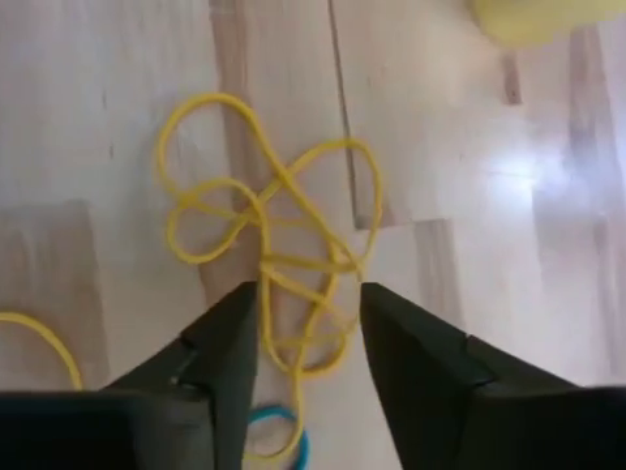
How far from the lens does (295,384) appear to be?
5.69 inches

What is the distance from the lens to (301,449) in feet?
0.478

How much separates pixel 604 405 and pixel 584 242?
0.611 feet

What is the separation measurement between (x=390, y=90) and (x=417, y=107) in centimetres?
1.3

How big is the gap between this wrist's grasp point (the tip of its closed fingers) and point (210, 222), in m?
0.048

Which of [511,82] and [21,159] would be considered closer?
[21,159]

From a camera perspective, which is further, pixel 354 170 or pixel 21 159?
pixel 354 170

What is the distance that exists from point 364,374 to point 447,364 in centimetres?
9.2

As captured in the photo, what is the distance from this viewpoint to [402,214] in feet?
0.537

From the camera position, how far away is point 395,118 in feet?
0.536

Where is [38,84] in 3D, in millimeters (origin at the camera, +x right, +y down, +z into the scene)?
(-80, -44, 116)

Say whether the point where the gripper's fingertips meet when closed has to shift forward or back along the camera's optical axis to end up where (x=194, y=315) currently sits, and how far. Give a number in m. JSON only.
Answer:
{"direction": "forward", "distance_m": 0.023}

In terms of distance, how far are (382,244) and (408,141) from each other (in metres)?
0.041

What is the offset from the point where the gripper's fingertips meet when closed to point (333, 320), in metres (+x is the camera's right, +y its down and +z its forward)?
(0.005, 0.012, 0.042)

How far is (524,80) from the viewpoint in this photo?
190 millimetres

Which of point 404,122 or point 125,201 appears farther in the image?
point 404,122

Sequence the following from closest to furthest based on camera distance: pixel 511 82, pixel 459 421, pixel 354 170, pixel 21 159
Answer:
pixel 459 421, pixel 21 159, pixel 354 170, pixel 511 82

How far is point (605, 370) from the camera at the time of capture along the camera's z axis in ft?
0.676

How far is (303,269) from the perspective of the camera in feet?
0.484

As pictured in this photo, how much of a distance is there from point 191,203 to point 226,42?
0.180 ft

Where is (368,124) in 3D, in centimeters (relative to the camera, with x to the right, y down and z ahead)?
(2.0, -4.1, 15.9)

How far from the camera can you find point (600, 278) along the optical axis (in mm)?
206

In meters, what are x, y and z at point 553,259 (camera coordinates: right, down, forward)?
(0.105, 0.011, 0.194)

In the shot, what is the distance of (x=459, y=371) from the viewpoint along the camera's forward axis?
0.067m

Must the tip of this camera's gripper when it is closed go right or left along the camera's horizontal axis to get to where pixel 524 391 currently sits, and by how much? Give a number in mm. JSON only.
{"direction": "right", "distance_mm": 28}

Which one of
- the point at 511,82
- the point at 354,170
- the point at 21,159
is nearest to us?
the point at 21,159
